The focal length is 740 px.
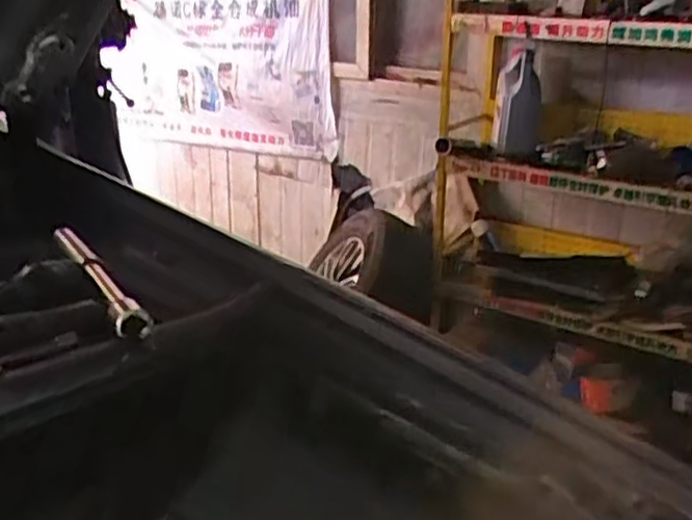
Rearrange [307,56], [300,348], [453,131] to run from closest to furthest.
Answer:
[300,348] → [453,131] → [307,56]

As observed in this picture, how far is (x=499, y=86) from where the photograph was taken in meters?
1.974

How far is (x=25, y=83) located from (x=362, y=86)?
183.6cm

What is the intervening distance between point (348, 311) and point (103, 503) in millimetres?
212

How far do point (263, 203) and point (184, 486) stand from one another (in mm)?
2469

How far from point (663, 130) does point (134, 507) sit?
173.9 centimetres

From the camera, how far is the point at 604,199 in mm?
1931

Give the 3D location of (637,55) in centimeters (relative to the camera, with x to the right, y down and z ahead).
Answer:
(67.6, -47.4, 170.7)

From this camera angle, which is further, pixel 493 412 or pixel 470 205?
pixel 470 205

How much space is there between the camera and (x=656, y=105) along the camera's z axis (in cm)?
181.9

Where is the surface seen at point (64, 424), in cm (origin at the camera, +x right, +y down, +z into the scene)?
(-17.4, 10.2, 45.6)

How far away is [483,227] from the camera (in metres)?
2.354

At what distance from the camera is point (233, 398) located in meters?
0.507

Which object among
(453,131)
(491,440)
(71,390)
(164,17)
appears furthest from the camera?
(164,17)

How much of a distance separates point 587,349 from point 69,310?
7.133 feet

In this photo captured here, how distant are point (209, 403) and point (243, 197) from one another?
8.204ft

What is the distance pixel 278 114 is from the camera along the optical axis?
8.600ft

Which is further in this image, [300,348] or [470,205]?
[470,205]

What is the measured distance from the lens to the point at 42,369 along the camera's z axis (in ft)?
1.359

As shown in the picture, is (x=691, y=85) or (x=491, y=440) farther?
(x=691, y=85)

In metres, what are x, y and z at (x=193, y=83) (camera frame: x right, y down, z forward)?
(-0.565, -0.654, 2.732)

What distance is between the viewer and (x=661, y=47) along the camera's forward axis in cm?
169.5

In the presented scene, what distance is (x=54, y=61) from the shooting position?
585 millimetres
